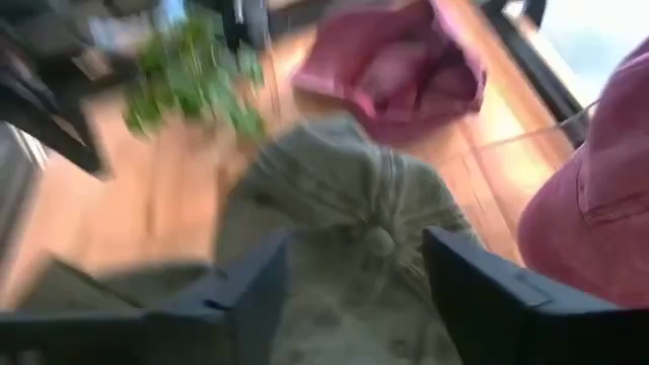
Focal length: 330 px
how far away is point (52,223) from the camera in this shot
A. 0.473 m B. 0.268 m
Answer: A
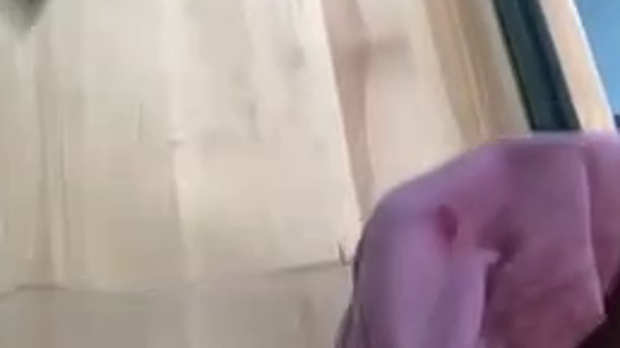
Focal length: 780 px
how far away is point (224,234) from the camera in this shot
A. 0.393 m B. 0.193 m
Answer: A
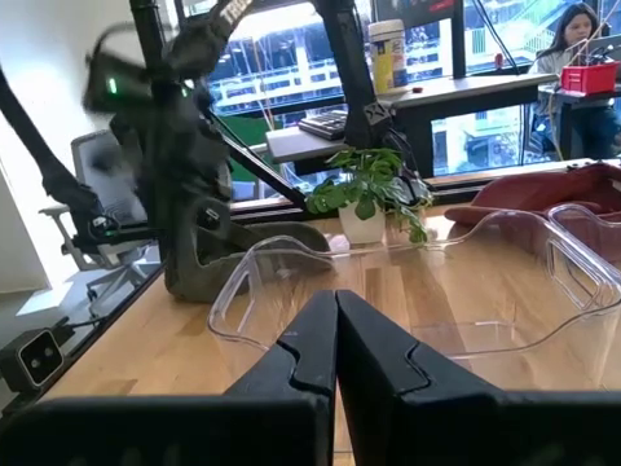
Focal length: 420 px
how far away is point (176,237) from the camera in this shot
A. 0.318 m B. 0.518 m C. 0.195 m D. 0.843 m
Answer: B
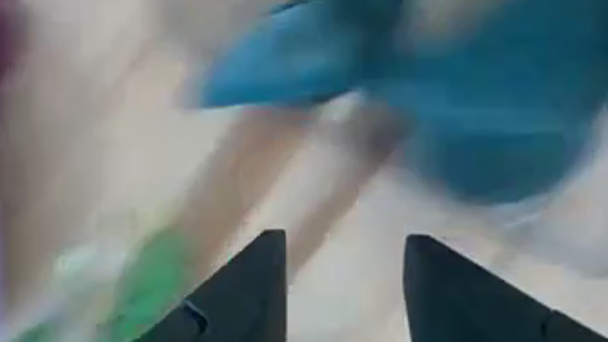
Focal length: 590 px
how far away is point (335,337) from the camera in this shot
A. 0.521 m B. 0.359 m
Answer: B
